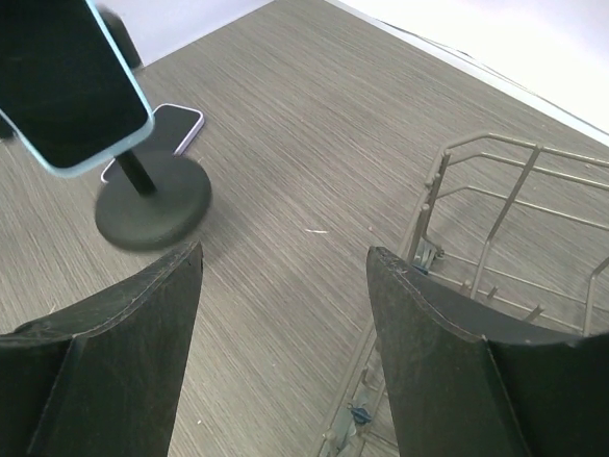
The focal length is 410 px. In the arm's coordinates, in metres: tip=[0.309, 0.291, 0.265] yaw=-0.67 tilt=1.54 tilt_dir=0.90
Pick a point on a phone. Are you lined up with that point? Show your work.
Phone: at (36, 51)
Spot straight below the gripper: (312, 410)
Offset right in the picture ≈ -0.125 m
Offset up in the picture ≈ 0.113 m
Picture right, in the arm's axes = (cos(yaw), sin(yaw)) = (cos(-0.67), sin(-0.67)) = (0.784, -0.621)
Picture up, in the arm's axes = (-sin(yaw), cos(yaw)) = (0.621, 0.784)
Move = offset right * picture right + offset up * picture up = -0.125 * (0.784, -0.621) + 0.113 * (0.621, 0.784) = (-0.028, 0.166) m
Target = tip + move = (0.309, 0.291) + (-0.028, 0.166) = (0.281, 0.457) m
Distance to move = sqrt((-0.028)^2 + 0.166^2) = 0.168 m
Lined up (within 0.02 m)? 0.168 >= 0.02, so no
